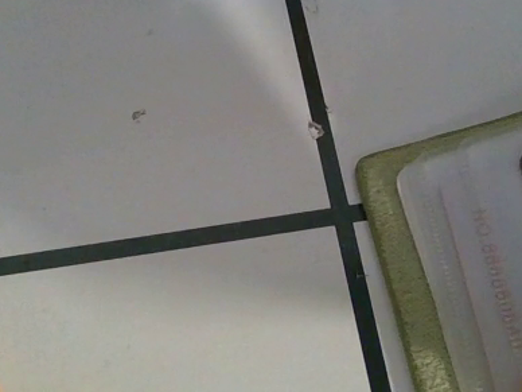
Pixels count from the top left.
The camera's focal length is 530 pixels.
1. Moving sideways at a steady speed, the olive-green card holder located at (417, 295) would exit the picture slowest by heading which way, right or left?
left
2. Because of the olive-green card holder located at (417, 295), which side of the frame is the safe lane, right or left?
left
